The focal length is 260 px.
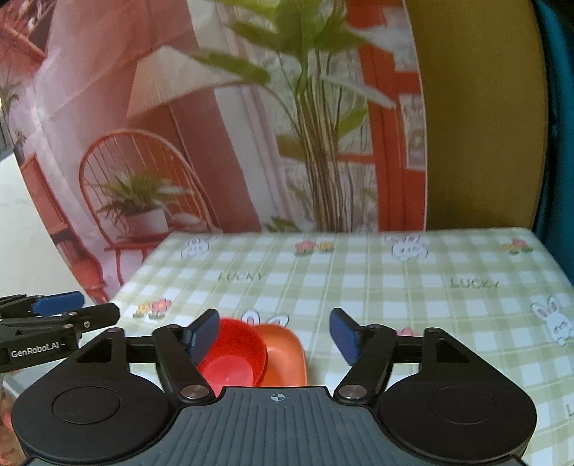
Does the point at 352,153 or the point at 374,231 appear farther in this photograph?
the point at 374,231

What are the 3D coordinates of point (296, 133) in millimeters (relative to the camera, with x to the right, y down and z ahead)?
(41, -227, 487)

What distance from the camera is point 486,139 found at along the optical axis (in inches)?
14.89

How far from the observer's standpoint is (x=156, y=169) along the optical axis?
1.937 feet

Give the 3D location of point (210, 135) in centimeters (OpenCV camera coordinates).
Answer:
(-13.5, -24.2, 51.6)

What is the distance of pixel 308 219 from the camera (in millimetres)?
616

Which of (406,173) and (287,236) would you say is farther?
(287,236)

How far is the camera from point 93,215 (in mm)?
706

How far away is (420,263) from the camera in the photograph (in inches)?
16.57

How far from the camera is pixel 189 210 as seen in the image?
67.5 centimetres

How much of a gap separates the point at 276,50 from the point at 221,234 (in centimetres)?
44.9

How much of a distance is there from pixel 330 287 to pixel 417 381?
373mm

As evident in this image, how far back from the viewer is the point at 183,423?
0.149ft

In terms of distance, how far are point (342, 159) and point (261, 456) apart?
1.719 feet

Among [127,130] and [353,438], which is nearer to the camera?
[353,438]

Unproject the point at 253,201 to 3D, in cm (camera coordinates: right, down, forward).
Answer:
(-5.0, -11.4, 62.0)

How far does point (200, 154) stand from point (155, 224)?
0.934 feet

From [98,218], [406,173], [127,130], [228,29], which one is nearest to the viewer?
[228,29]

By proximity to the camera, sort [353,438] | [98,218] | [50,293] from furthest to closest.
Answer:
[50,293] → [98,218] → [353,438]

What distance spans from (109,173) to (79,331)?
61.7 cm

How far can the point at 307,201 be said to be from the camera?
0.585 m

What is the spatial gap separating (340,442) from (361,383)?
0.021 metres

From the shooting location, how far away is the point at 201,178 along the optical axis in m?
0.598
